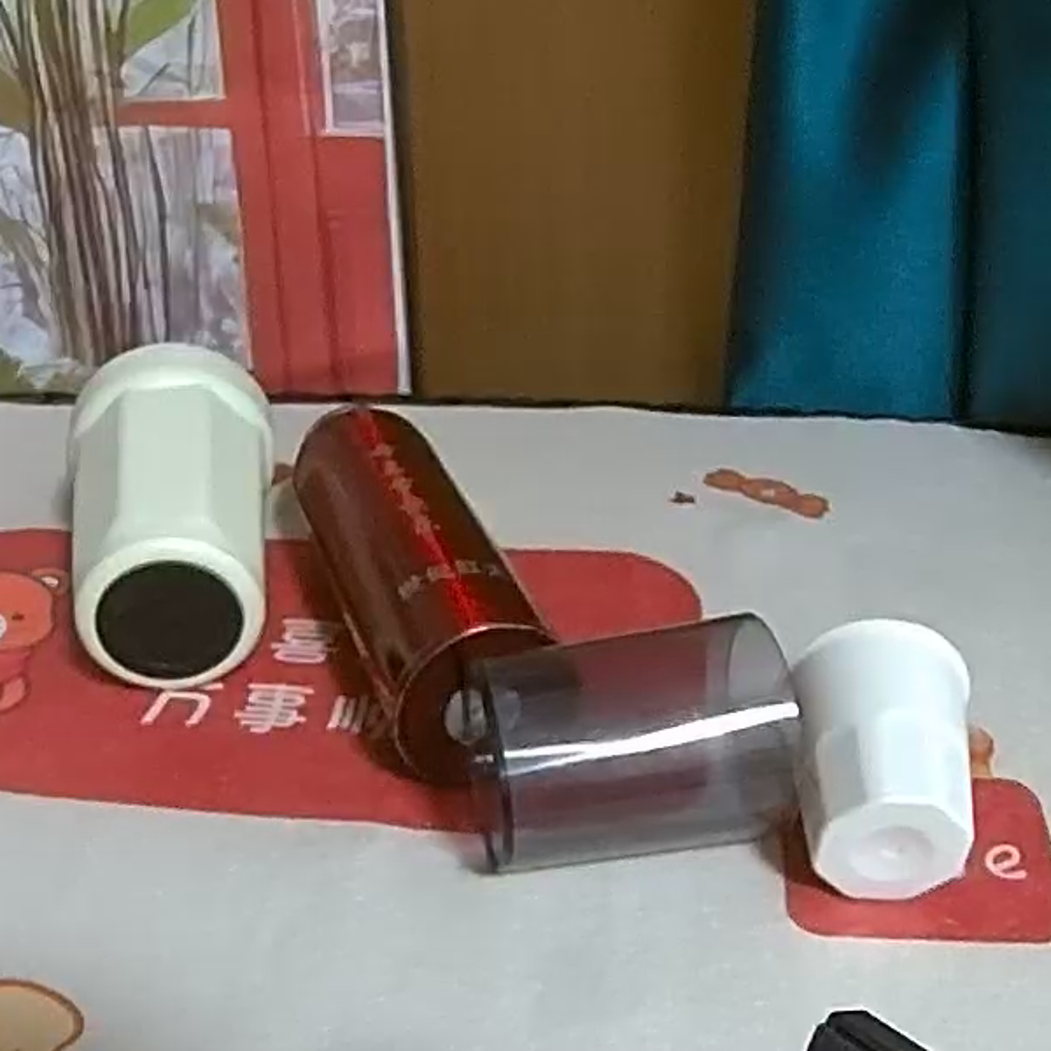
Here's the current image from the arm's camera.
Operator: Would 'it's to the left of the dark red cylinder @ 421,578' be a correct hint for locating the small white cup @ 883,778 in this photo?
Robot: no
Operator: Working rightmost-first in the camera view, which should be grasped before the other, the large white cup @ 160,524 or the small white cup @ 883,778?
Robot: the small white cup
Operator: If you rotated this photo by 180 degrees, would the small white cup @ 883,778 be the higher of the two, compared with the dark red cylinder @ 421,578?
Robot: yes
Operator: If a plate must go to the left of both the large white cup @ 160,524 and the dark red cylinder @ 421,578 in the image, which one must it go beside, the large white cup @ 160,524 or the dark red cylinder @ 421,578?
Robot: the large white cup
